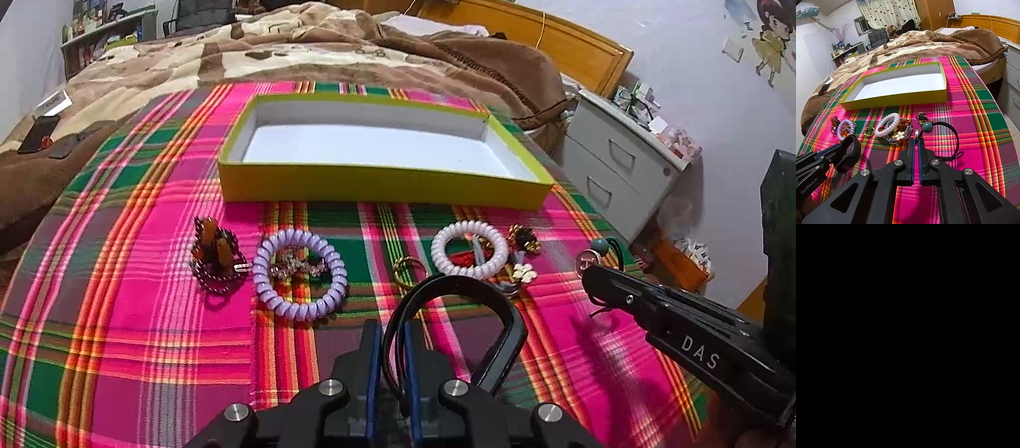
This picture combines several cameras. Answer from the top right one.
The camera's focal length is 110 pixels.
Would you say the teal bead near (x=927, y=128) is wider than 30mm?
A. Yes
B. No
=> B.
